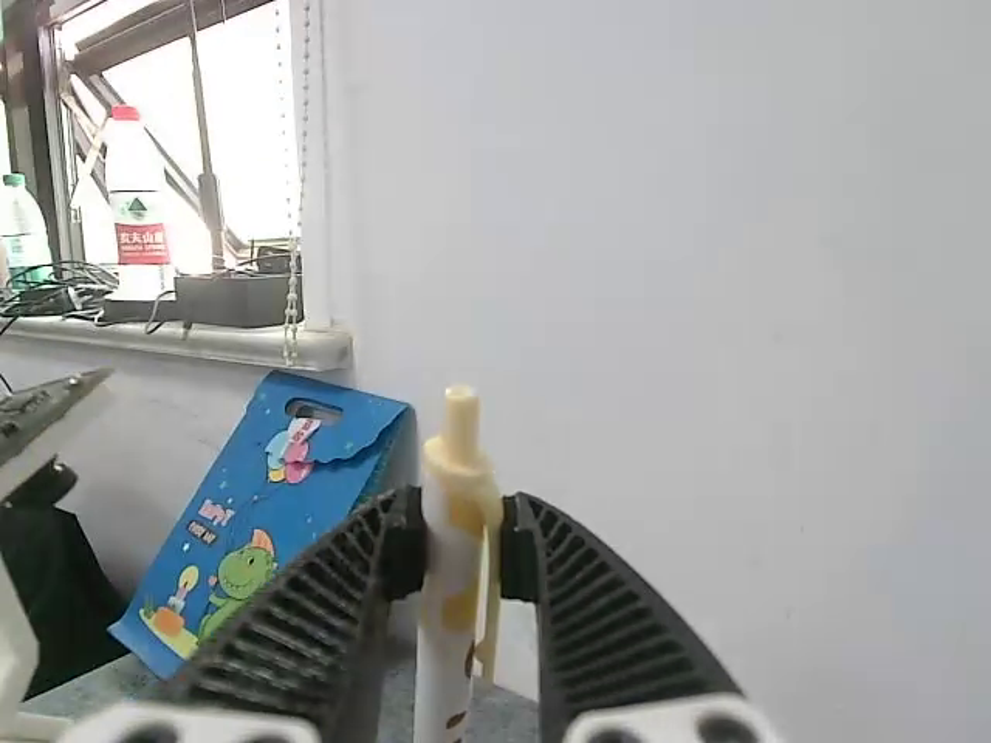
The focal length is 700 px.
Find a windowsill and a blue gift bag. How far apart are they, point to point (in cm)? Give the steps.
Windowsill: at (200, 339), depth ≈ 69.7 cm
Blue gift bag: at (265, 527), depth ≈ 57.2 cm
Difference across the image ≈ 19.2 cm
Depth difference = 69.7 - 57.2 = 12.5 cm
Total distance = sqrt(difference across the image^2 + depth difference^2) = sqrt(19.2^2 + 12.5^2) = 22.9 cm
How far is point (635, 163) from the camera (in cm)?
44.6
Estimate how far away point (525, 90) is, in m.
0.488
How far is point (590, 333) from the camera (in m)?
0.478
